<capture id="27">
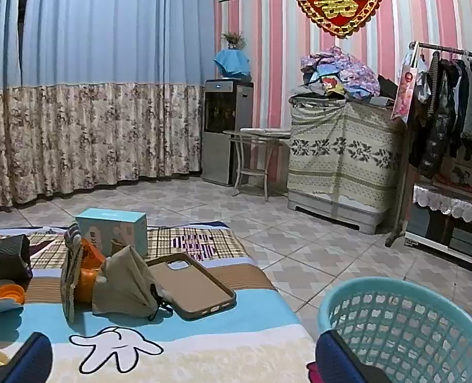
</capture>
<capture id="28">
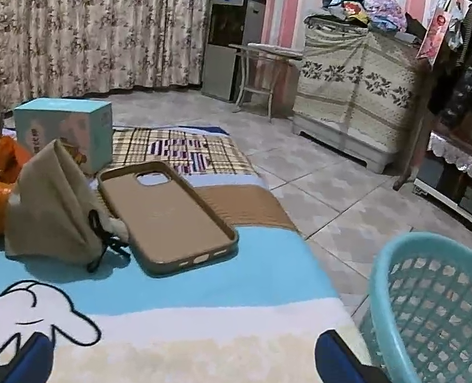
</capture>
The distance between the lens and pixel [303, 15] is 2.39 m.
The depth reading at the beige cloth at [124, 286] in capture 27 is 0.33 m.
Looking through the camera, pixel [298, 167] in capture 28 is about 1.72 m away.
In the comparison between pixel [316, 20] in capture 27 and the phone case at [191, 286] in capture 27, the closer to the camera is the phone case at [191, 286] in capture 27.
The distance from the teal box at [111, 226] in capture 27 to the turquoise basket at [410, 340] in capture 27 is 0.50 m.
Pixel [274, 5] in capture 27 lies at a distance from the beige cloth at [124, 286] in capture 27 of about 3.12 m.
